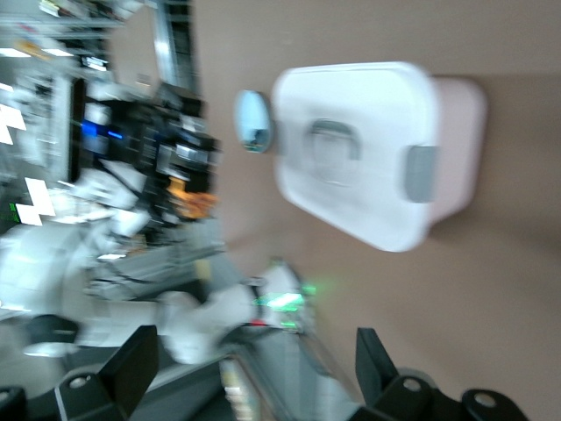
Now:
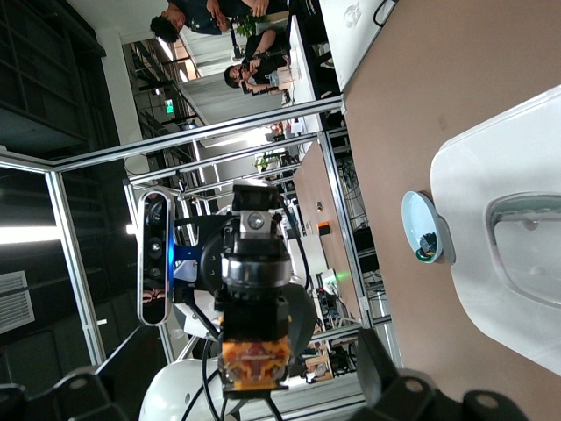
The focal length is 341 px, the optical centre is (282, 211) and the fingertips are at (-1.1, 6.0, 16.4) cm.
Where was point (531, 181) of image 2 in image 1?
[340, 115]
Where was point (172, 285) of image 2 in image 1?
[84, 154]
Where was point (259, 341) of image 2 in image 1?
[188, 193]
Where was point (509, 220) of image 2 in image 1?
[323, 134]
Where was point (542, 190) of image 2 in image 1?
[342, 120]
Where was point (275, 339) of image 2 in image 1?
[198, 192]
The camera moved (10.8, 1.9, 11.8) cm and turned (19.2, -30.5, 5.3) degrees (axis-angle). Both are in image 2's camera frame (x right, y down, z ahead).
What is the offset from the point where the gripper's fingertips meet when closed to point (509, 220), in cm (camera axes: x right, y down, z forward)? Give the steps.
Match in image 1: (323, 134)
Lens distortion: small, but the point shifts too little to triangulate reliably
Depth ≈ 30.8 cm
Right of the camera ≈ 20.8 cm
Down from the camera ≈ 0.8 cm
Offset = (right, down, depth) − fingertips = (20.8, 0.8, 30.8) − (-1.1, 6.0, 16.4) = (21.9, -5.2, 14.4) cm
If I closed now, would that point be between the fingertips? no
